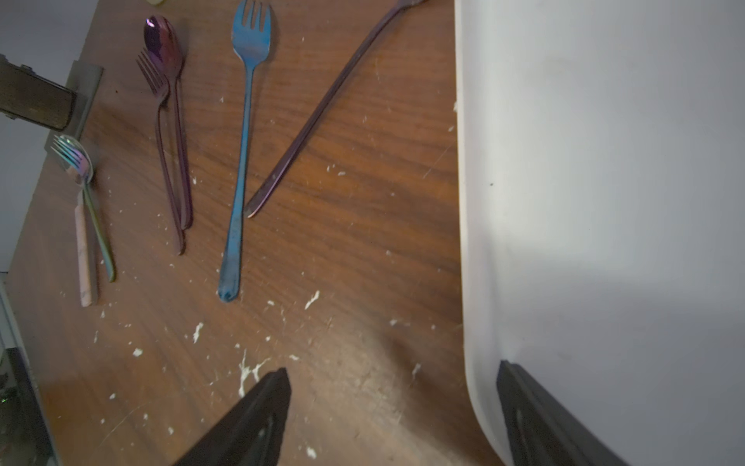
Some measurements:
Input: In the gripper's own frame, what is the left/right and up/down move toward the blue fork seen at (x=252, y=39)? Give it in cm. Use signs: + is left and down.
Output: 9.7, -12.3
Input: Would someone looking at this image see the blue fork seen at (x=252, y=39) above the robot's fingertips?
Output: yes
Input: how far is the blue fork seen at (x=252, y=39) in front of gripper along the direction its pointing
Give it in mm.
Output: 173
